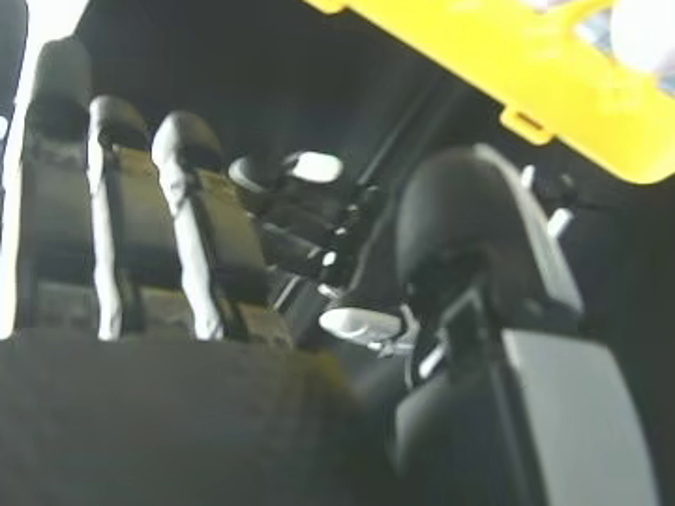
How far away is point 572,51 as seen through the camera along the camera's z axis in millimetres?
336

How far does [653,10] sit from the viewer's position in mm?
217

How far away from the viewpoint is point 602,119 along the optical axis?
1.156ft

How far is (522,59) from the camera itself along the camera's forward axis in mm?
349

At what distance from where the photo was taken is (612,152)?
13.93 inches

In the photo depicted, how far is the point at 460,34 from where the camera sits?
0.348 m

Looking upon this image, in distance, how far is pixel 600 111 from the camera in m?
0.352
